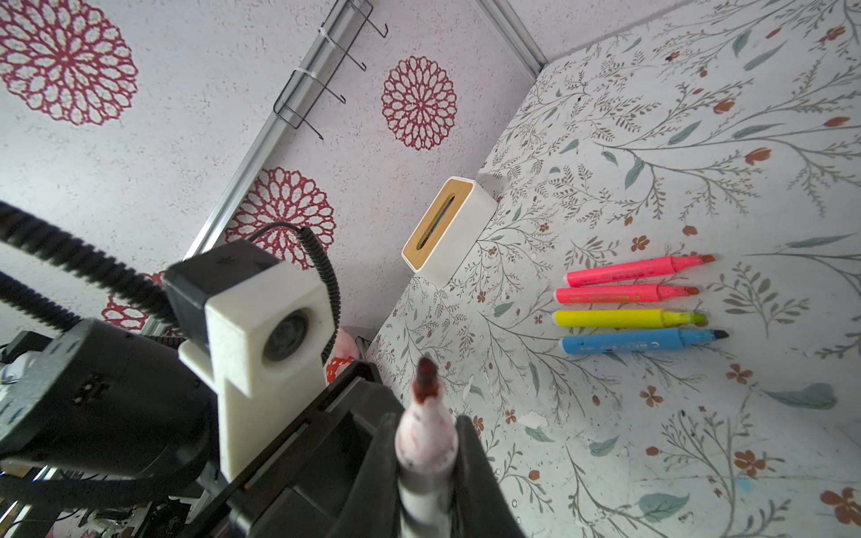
- If a finger tracing straight across the picture must touch the white pen at [426, 436] before the yellow pen at [653, 318], does it start from the right or left?
- left
- Reading the image from its right edge, does the white pen at [426, 436] come later than the yellow pen at [653, 318]?
- yes
- With a depth crop keeping only points farther than some threshold, which of the white pen at [426, 436] or the yellow pen at [653, 318] could be kept while the other is removed?
- the yellow pen
